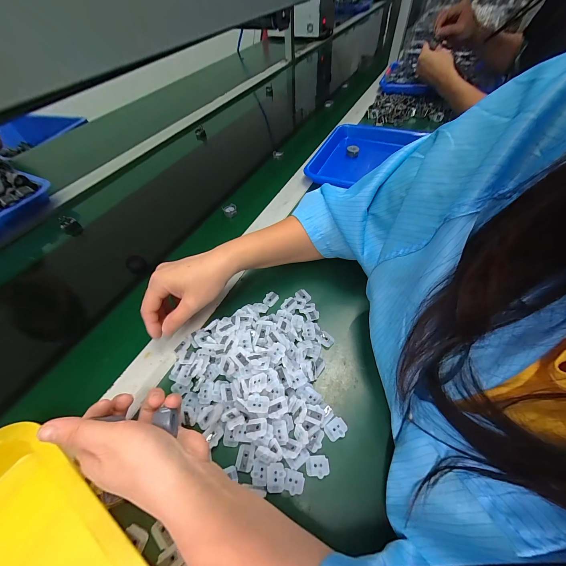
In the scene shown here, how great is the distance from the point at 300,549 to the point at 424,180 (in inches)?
12.02

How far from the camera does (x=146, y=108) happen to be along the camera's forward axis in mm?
1060

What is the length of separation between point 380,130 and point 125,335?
0.673m

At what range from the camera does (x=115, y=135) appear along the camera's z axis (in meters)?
1.123

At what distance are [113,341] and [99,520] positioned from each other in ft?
0.644

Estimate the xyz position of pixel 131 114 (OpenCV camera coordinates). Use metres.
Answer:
(-0.668, -0.744, 1.071)

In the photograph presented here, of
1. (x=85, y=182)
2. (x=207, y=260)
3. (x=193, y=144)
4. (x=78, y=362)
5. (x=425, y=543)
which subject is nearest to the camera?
(x=425, y=543)

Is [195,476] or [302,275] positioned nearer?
[195,476]

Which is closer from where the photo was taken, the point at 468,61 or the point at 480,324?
the point at 480,324

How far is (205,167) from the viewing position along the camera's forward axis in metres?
0.771

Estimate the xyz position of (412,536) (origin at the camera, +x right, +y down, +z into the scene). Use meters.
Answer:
(0.086, 0.168, 0.162)

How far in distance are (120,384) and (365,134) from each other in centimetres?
67.7

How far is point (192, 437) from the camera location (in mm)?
207

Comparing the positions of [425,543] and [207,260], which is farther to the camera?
[207,260]

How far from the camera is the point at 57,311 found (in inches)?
33.93

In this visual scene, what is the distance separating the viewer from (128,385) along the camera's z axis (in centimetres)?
28.8

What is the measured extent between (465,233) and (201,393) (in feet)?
0.940

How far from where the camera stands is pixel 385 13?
1.636 m

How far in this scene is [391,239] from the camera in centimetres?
24.7

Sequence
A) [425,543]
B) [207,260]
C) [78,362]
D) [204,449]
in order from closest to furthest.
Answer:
1. [425,543]
2. [204,449]
3. [207,260]
4. [78,362]

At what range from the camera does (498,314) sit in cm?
16.6

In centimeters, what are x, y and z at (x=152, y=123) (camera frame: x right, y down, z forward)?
(-60.8, -74.0, 112.9)

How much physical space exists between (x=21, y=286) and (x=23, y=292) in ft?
0.068
